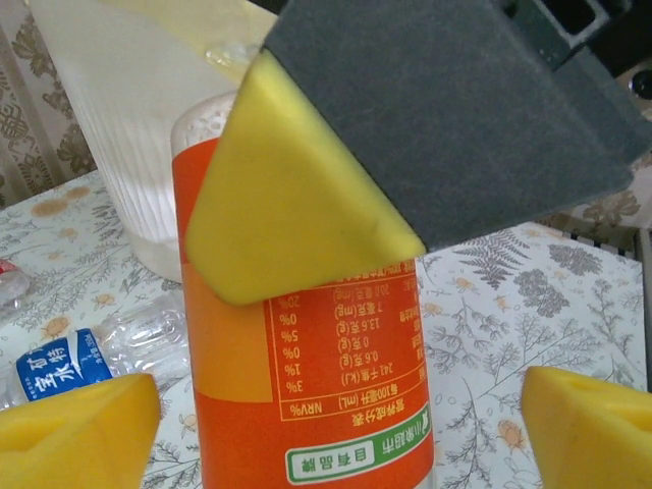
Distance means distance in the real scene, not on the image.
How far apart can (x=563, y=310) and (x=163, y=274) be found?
419 millimetres

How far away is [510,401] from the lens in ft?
1.079

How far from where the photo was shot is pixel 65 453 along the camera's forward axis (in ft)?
0.212

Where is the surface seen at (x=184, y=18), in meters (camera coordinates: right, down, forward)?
(-0.085, -0.134, 0.232)

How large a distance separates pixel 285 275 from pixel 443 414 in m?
0.303

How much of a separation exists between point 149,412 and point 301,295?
0.050 metres

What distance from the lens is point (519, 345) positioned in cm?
37.4

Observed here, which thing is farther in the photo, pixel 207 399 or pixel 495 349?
pixel 495 349

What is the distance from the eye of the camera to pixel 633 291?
44.2 centimetres

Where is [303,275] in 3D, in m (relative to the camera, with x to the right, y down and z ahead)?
(-0.004, 0.005, 0.060)

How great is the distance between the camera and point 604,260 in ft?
1.586

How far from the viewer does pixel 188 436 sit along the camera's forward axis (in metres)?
0.291

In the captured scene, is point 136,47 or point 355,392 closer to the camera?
point 355,392

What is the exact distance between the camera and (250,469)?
0.078m

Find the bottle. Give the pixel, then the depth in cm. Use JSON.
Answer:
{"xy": [306, 387], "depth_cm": 7.6}

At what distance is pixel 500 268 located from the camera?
460 mm

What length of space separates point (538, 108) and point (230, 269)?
5.2 centimetres

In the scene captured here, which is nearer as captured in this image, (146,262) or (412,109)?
(412,109)
